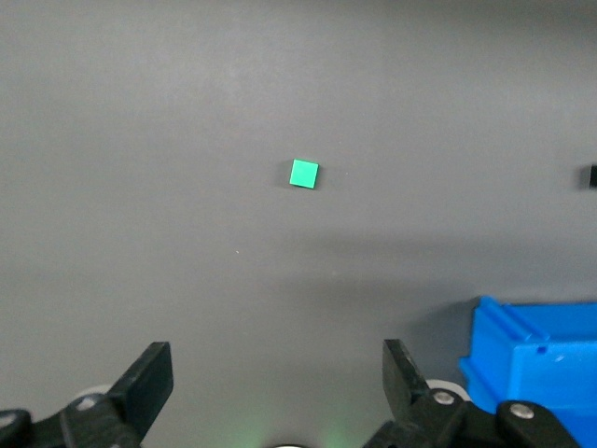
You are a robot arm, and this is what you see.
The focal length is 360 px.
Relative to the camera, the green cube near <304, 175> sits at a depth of 0.52 metres.
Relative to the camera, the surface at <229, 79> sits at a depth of 0.52 metres.
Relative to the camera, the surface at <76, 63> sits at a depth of 0.51 metres.
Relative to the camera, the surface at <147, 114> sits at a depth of 0.53 metres.
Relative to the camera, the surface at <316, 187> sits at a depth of 0.56 metres.
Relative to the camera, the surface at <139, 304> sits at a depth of 0.60 metres.
